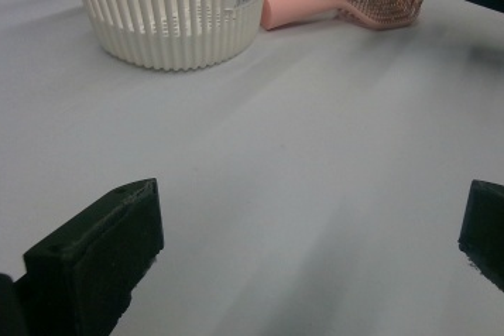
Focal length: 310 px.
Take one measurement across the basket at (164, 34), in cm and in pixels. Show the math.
Physical size ≈ 12.5 cm
Edges: (96, 35), (254, 35)
Size in the image = 254 - 96 = 158 px
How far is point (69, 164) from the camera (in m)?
0.18
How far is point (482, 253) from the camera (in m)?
0.08
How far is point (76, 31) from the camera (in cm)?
26.0
